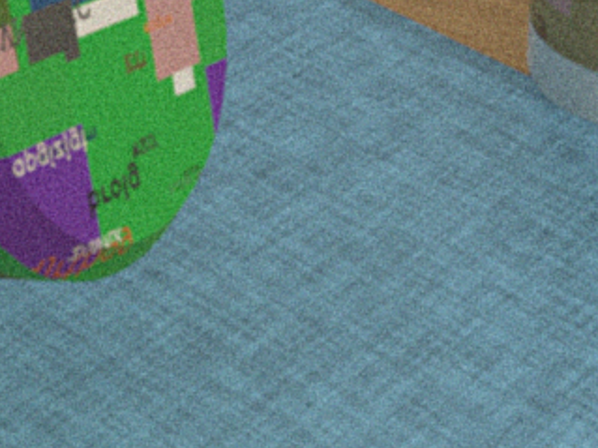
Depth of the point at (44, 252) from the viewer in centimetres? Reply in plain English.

I'd say 34.7 cm.

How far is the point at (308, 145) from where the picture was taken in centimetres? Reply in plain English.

That's 53.6 cm.

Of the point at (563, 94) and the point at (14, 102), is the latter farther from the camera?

nope

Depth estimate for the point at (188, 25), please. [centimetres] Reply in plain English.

I'd estimate 37.4 cm.

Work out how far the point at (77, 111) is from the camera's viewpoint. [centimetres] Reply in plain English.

The point at (77, 111) sits about 34.8 cm away.

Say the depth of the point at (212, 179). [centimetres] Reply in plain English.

About 52.7 cm from the camera.

